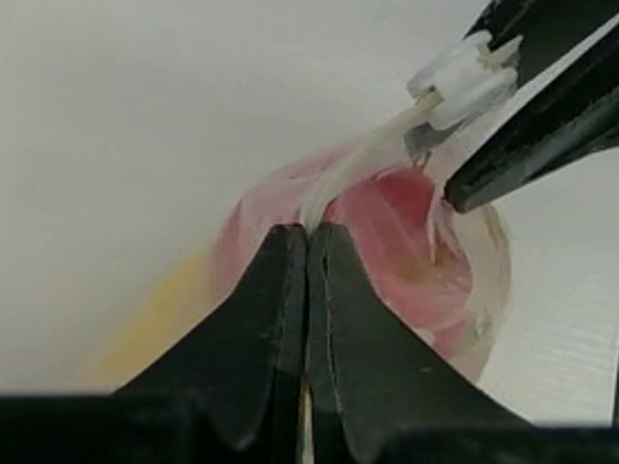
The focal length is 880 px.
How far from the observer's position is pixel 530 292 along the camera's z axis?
0.428 metres

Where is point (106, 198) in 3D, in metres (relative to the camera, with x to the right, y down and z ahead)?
(-0.097, -0.016, 0.417)

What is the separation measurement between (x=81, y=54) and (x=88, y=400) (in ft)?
1.412

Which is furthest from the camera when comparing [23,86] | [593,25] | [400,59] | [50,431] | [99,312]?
[400,59]

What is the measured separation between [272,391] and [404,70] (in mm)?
392

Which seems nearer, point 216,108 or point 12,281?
point 12,281

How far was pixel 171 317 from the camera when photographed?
15.53 inches

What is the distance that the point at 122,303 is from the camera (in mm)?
401

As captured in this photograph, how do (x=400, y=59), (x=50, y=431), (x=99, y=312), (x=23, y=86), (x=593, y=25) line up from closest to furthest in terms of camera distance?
1. (x=50, y=431)
2. (x=593, y=25)
3. (x=99, y=312)
4. (x=23, y=86)
5. (x=400, y=59)

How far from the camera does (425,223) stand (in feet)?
0.558

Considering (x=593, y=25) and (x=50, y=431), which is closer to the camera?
(x=50, y=431)

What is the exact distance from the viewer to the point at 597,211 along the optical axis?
447 millimetres

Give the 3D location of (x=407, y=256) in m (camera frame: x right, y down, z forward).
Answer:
(0.019, 0.005, 0.173)

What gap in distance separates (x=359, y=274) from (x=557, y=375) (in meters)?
0.322

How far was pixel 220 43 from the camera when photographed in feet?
1.483

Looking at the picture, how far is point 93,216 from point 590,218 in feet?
0.807

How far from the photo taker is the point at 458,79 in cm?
14.7

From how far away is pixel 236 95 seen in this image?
44.3 centimetres

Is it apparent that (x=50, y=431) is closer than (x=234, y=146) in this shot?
Yes

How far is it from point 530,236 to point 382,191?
291mm

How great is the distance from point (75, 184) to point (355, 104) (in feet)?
0.478

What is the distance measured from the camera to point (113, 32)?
1.469ft

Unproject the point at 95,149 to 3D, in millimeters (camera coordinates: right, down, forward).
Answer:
(-105, -41, 425)
